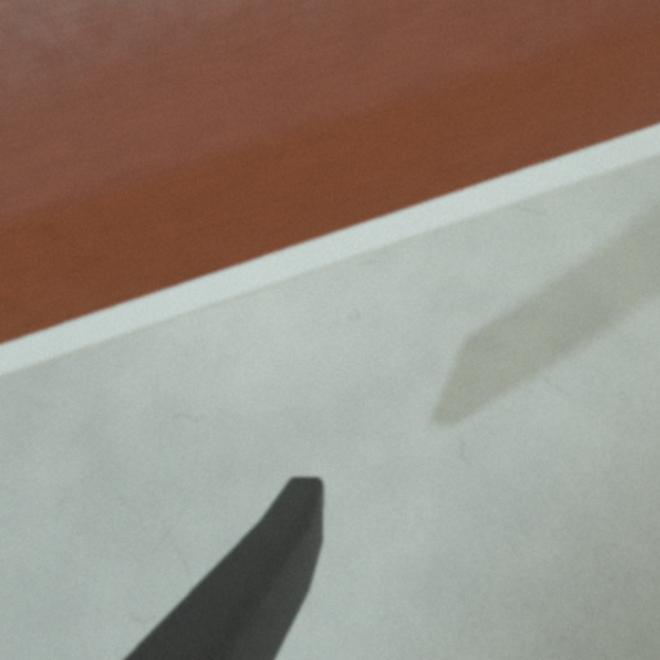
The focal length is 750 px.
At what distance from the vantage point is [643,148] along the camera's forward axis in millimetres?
202

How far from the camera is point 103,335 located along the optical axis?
19.7cm

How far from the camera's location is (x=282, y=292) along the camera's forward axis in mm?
193

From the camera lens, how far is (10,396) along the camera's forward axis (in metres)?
0.19

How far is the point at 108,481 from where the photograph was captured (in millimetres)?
178

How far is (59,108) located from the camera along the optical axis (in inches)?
22.84

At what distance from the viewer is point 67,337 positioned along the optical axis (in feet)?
0.65

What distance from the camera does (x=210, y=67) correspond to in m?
0.59

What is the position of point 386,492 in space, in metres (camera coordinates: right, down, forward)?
(0.013, 0.036, 0.169)

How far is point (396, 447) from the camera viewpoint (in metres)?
0.17

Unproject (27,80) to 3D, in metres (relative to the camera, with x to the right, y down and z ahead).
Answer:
(-0.219, -0.182, 0.549)
